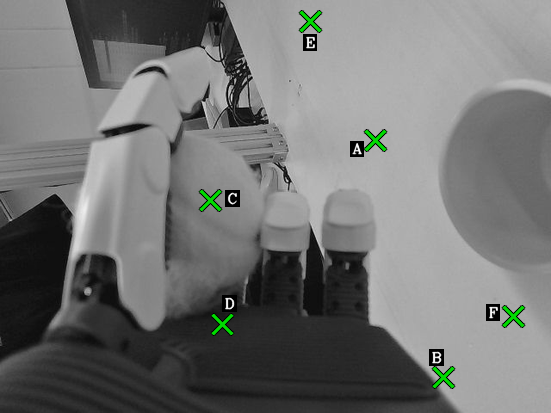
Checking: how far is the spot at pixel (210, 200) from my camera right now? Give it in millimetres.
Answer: 110
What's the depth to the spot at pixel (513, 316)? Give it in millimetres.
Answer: 313
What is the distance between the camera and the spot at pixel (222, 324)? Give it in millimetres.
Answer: 98
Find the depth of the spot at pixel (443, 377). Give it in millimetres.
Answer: 398
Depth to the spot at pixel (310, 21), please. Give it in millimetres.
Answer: 556
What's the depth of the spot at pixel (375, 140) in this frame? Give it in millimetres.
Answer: 451
